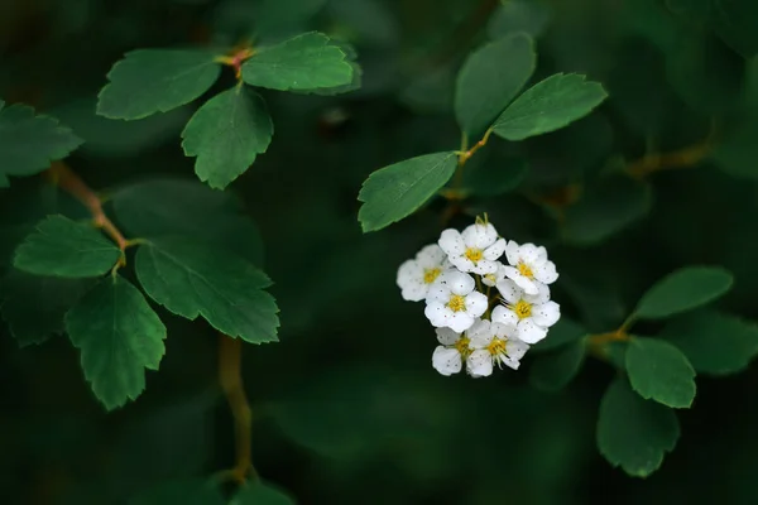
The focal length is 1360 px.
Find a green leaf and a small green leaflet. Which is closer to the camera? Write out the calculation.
Green leaf: at (187, 215), depth ≈ 21.2 cm
Small green leaflet: at (209, 288), depth ≈ 18.8 cm
Compare the depths: 18.8 < 21.2
Closer to the camera: small green leaflet
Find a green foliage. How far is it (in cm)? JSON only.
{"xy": [634, 431], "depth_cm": 19.7}
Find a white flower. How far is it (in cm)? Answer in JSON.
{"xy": [527, 311], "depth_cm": 18.5}
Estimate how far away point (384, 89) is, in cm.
23.9
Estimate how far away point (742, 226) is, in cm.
27.6
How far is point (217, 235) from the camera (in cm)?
21.0
